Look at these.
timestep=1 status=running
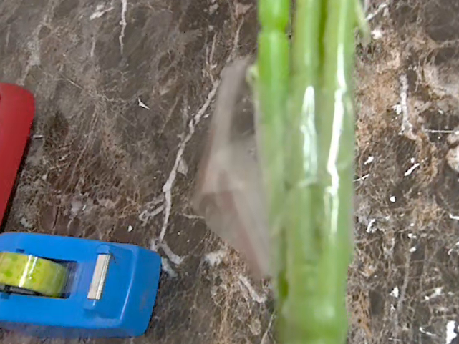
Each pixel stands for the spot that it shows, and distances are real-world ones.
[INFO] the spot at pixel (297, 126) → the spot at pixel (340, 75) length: 9 millimeters
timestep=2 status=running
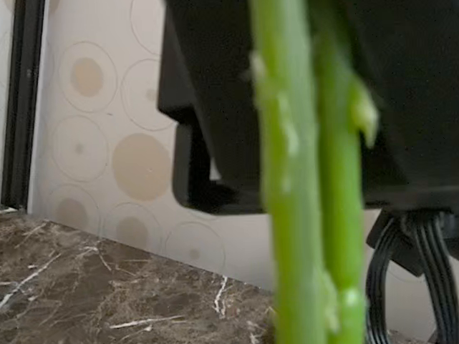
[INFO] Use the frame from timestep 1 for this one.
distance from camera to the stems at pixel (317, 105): 63 millimeters
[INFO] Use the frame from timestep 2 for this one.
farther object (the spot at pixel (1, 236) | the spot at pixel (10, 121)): the spot at pixel (10, 121)
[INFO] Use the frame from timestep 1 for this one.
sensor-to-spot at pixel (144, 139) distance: 398 millimeters
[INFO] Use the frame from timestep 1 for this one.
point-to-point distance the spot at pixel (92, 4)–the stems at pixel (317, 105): 492 millimeters
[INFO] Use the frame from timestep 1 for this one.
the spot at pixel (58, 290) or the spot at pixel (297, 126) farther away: the spot at pixel (58, 290)
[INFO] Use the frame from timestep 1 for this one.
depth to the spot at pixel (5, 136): 427 millimeters
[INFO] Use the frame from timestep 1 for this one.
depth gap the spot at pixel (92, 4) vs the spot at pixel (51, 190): 85 millimeters
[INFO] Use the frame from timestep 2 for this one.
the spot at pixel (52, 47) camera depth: 828 millimeters
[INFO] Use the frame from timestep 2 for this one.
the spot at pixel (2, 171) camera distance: 869 millimeters
